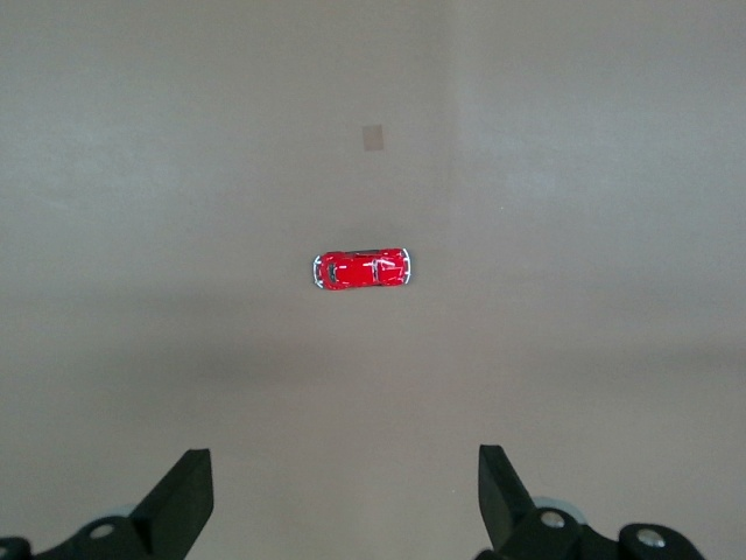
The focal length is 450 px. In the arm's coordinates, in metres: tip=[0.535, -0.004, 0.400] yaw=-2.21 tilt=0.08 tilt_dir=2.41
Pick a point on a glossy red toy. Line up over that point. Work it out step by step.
Glossy red toy: pixel (381, 267)
Spot straight below the gripper: (370, 285)
Offset right in the image ≈ 0.014 m
Offset up in the image ≈ 0.020 m
Image right, in the arm's axes = (cos(yaw), sin(yaw)) = (cos(-2.21), sin(-2.21)) = (-0.597, -0.803)
Image up, in the arm's axes = (-sin(yaw), cos(yaw)) = (0.803, -0.597)
Move = offset right · image right + offset up · image up = 0.014 · (-0.597, -0.803) + 0.020 · (0.803, -0.597) = (0.008, -0.023) m
New position = tip + move = (0.535, -0.004) + (0.008, -0.023) = (0.543, -0.027) m
Length of the move = √(0.008² + (-0.023)²) = 0.024 m
Lined up already (within 0.02 m)? 0.024 ≥ 0.02, so no
